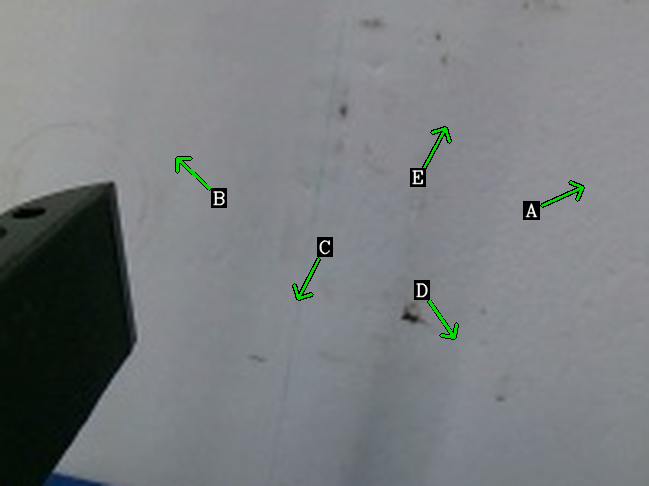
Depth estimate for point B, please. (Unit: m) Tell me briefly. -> 0.260 metres, roughly.
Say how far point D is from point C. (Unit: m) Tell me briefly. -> Approximately 0.057 metres.
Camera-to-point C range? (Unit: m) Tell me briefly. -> Close to 0.258 metres.
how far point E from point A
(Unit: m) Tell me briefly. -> approx 0.052 metres
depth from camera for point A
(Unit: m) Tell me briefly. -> Somewhere near 0.237 metres.
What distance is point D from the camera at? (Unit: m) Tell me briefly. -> It's about 0.250 metres away.
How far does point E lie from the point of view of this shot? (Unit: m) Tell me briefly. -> It's 0.242 metres away.
